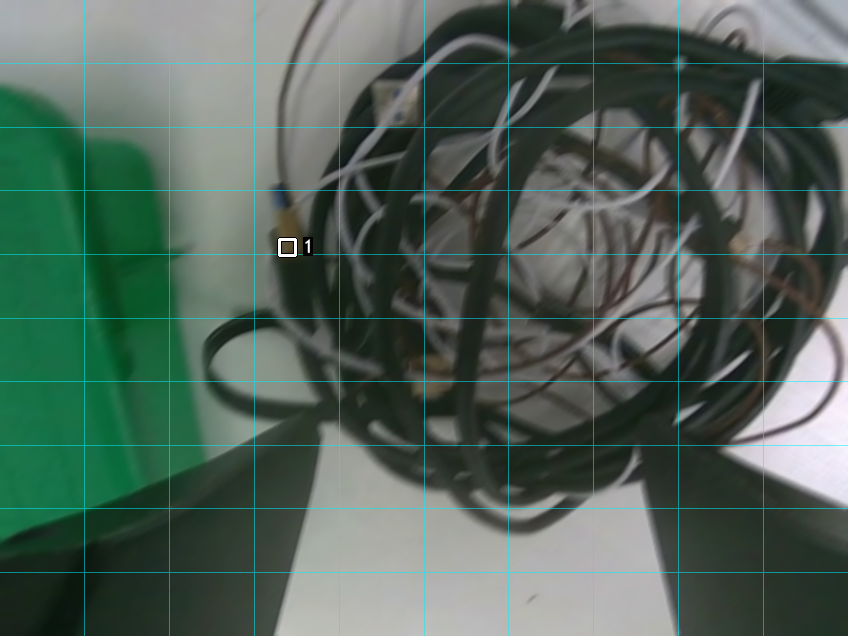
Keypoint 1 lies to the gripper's left.
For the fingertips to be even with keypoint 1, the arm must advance 7.7cm.
